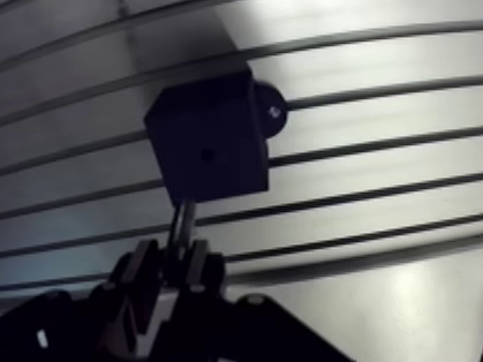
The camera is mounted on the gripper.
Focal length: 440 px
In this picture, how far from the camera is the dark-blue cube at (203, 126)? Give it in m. 0.296 m or so.
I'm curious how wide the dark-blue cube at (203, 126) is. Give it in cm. Probably around 7.5 cm.
